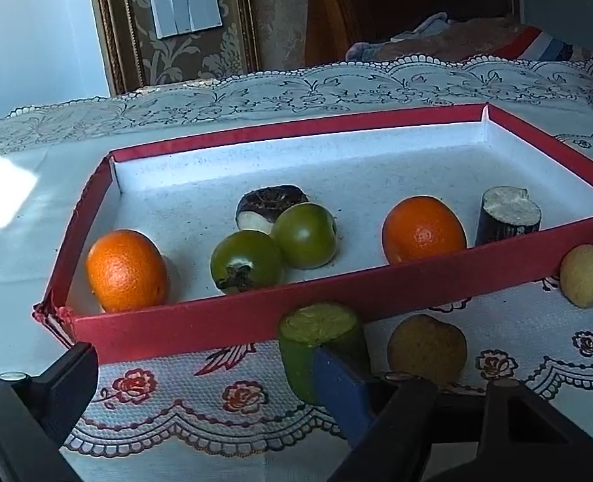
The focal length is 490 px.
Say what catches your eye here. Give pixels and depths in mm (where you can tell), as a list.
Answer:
- green cucumber stub [321,335]
- brown round fruit [427,348]: 176 mm
- tray [186,322]: 186 mm

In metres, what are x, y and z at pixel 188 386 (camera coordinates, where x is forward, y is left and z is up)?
(0.189, 0.042, -0.059)

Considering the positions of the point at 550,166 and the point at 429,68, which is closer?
the point at 550,166

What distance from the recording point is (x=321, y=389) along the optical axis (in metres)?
0.130

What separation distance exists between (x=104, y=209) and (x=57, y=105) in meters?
0.437

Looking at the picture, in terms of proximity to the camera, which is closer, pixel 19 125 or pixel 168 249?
pixel 168 249

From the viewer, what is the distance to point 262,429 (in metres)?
0.170

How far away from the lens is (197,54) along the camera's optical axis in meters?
0.993

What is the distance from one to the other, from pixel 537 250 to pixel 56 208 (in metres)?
0.323

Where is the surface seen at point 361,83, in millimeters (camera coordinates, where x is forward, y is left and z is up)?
(611, -89, 201)

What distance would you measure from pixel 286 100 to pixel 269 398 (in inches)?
17.25

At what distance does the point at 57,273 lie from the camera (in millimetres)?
204

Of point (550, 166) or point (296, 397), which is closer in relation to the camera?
point (296, 397)

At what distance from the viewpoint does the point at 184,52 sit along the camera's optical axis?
37.88 inches

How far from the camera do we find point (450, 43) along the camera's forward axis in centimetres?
133.1

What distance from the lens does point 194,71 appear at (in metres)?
0.998

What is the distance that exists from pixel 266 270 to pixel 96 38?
781 millimetres

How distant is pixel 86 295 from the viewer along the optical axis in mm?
219
